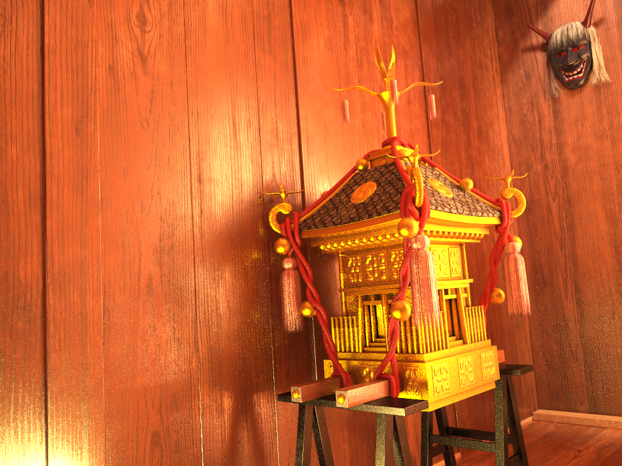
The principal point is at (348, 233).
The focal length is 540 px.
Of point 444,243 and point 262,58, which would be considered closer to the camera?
point 444,243

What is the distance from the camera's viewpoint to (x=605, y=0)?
2742mm

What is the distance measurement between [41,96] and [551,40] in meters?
2.50

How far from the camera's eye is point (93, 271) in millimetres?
1286

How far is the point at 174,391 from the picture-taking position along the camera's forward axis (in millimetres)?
1404

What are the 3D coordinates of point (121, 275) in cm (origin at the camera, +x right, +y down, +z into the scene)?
(-57, 11, 134)

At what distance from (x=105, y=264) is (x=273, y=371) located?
1.97 feet

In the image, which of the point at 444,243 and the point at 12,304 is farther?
the point at 444,243

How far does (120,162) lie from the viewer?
1.38 m

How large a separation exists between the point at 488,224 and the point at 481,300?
10.7 inches

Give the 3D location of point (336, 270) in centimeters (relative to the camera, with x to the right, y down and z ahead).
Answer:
(-4, 13, 191)

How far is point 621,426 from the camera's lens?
2.51 m

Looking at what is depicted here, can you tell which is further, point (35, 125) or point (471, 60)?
point (471, 60)

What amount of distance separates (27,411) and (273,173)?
94 centimetres

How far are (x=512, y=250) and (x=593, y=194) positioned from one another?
4.33ft

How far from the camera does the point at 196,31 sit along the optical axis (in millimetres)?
1608

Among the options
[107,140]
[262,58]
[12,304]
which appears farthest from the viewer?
[262,58]

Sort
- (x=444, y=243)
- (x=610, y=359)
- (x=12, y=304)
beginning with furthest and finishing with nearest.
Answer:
(x=610, y=359), (x=444, y=243), (x=12, y=304)

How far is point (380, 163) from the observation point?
1.68m

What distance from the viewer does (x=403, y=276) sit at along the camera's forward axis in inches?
54.4

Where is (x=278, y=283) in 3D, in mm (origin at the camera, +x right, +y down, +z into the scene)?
(-223, 159, 1707)

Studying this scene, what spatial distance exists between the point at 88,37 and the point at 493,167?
2.12 m

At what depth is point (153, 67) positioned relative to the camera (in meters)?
1.49
